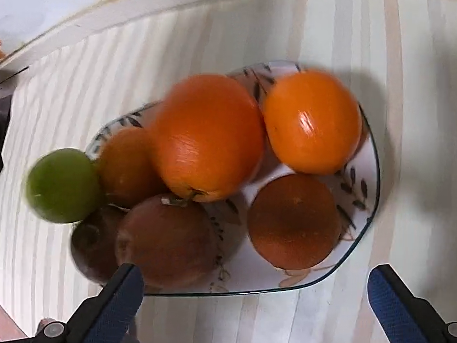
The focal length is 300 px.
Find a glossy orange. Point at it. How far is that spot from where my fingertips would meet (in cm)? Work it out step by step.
Where the fingertips would meet: at (257, 267), depth ≈ 12.9 cm
Glossy orange: at (312, 123), depth ≈ 15.1 cm
Forward = object depth - fingertip depth = 15.1 - 12.9 = 2.2 cm
Right of the fingertips ≈ 2.9 cm
Down from the fingertips ≈ -6.9 cm
Total distance = √(forward² + right² + down²) = √(2.2² + 2.9² + (-6.9)²) = 7.8 cm
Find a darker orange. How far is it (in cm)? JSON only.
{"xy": [293, 222], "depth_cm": 15.0}
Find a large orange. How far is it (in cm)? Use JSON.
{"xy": [208, 137], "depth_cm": 15.8}
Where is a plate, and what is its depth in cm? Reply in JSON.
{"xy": [363, 190], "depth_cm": 17.3}
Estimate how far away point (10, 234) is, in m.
0.362
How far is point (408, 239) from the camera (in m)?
0.179
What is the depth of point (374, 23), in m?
0.211
